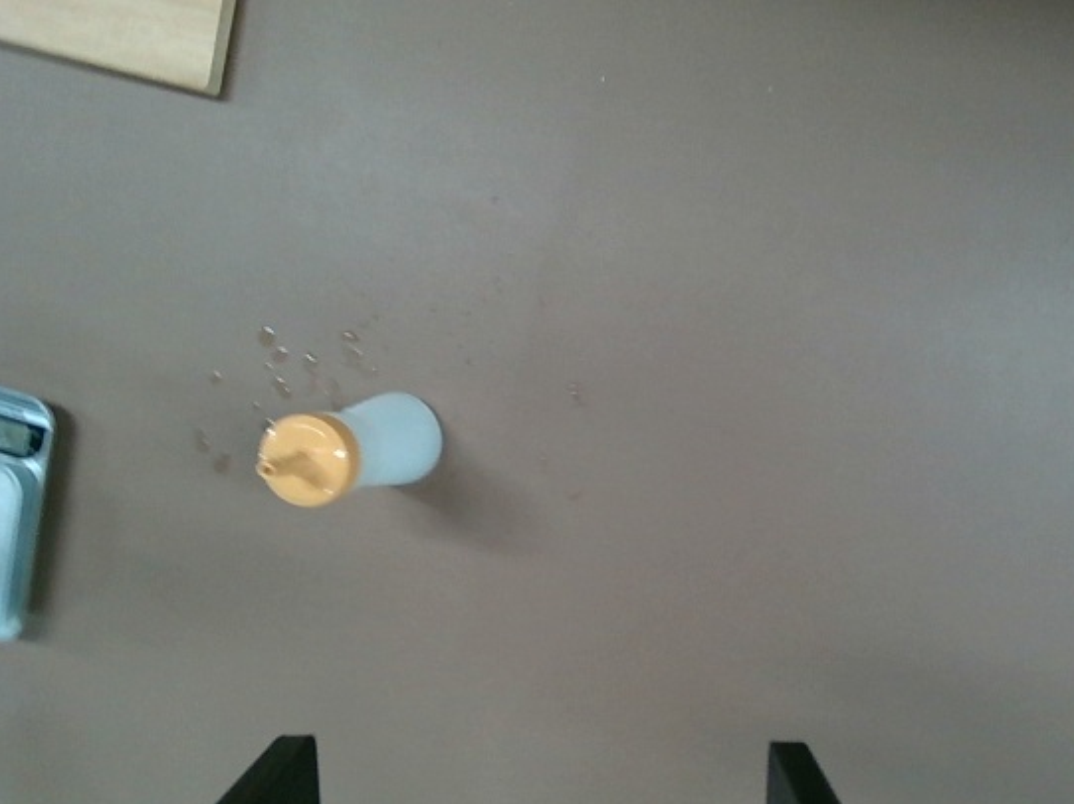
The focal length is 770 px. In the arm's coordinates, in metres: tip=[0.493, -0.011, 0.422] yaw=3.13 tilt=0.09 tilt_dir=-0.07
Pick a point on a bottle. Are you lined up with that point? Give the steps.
Bottle: at (385, 440)
Going straight down, the gripper lands at: (630, 494)
Error right in the picture ~ -0.155 m
Error up in the picture ~ 0.049 m
Picture right, in the arm's axes = (cos(yaw), sin(yaw)) = (cos(3.13), sin(3.13)) = (-1.000, 0.012)
Picture up, in the arm's axes = (-sin(yaw), cos(yaw)) = (-0.012, -1.000)
Move = error right * picture right + error up * picture up = -0.155 * (-1.000, 0.012) + 0.049 * (-0.012, -1.000) = (0.154, -0.051) m
Goal = tip + move = (0.493, -0.011) + (0.154, -0.051) = (0.647, -0.062) m
Length of the move = sqrt(0.154**2 + (-0.051)**2) = 0.162 m
Lined up (within 0.02 m)? 0.162 >= 0.02, so no
